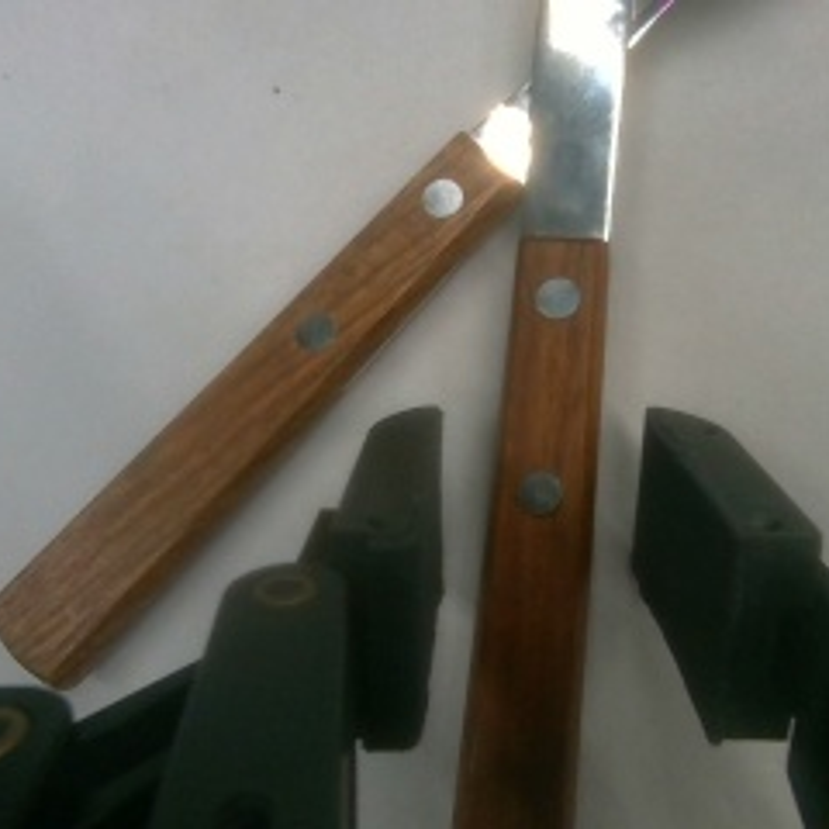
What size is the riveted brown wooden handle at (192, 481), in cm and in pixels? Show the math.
Actual size ≈ 9.7 cm
Edge pixels: (16, 658), (502, 172)
Size in the image = √((502 − 16)² + (658 − 172)²) = 687 px
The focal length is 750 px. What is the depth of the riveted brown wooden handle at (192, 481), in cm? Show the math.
Depth = focal length × actual size / size in the image = 750 × 9.7 / 687 = 10.6 cm
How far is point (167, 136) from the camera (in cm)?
12.4
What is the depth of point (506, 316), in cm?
11.8
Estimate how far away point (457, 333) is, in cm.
11.8
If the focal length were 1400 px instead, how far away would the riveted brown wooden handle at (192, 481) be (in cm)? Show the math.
Depth = focal length × actual size / size in the image = 1400 × 9.7 / 687 = 19.8 cm
